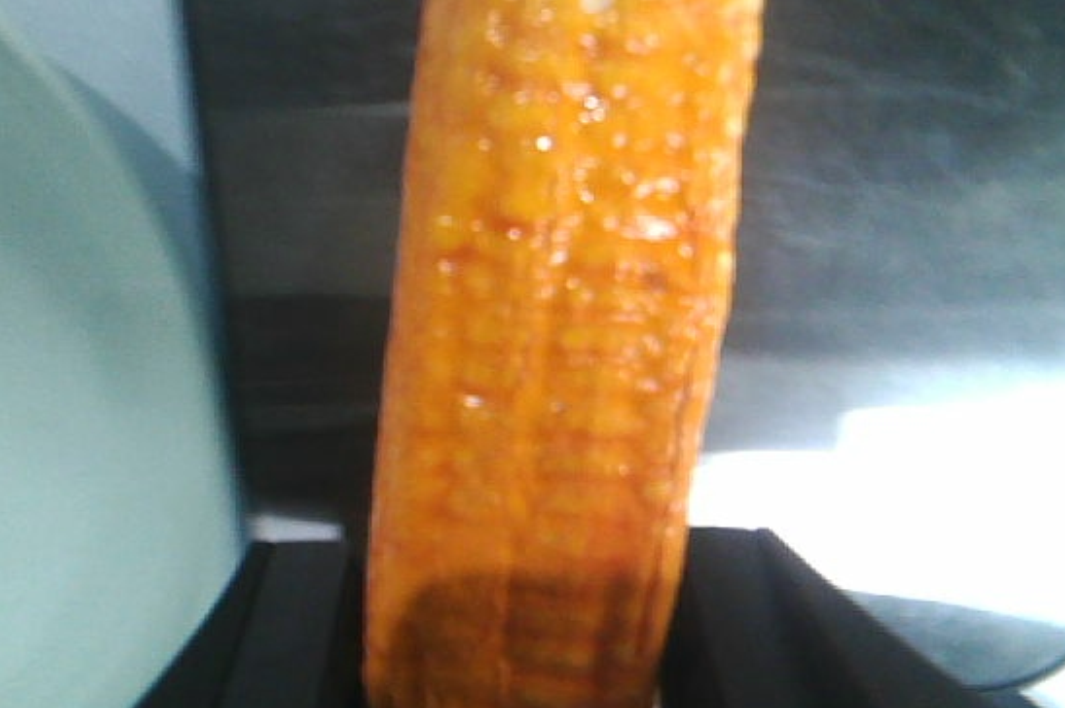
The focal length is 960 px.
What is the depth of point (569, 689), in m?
0.10
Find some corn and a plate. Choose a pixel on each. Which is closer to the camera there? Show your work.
Corn: at (583, 88), depth ≈ 9.0 cm
Plate: at (55, 526), depth ≈ 19.4 cm
Comparison: 9.0 < 19.4
Answer: corn
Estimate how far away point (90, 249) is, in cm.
18.0
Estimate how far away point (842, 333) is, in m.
0.15
